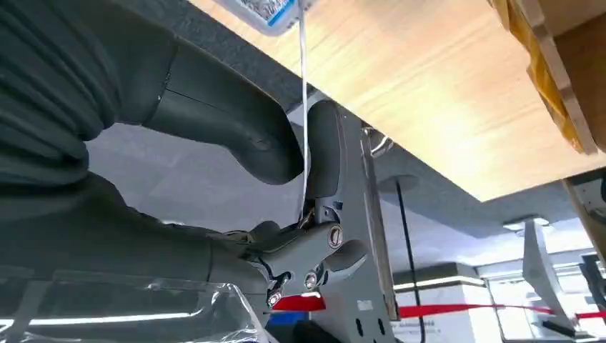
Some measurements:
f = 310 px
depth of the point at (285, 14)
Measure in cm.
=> 17 centimetres
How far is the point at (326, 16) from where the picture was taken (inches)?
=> 8 inches
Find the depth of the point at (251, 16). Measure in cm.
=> 17 centimetres
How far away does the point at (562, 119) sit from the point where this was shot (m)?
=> 0.11 metres
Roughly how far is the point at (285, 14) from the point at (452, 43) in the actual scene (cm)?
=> 13 centimetres
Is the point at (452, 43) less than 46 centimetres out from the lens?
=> yes
